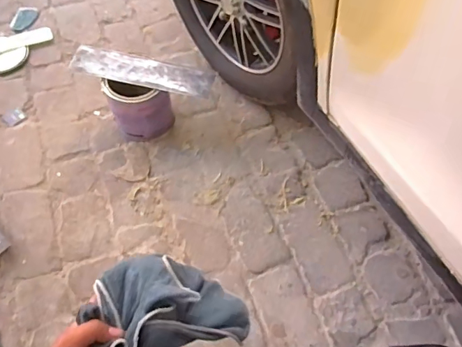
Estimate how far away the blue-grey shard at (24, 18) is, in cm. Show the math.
Opposite edges: (11, 20), (37, 20)
True span ≈ 8.0 cm
Span in the image = 37 − 11 = 26 px
Focal length ≈ 450 px
Distance from the camera = focal length × true span / span in the image = 450 × 8.0 / 26 = 138.5 cm
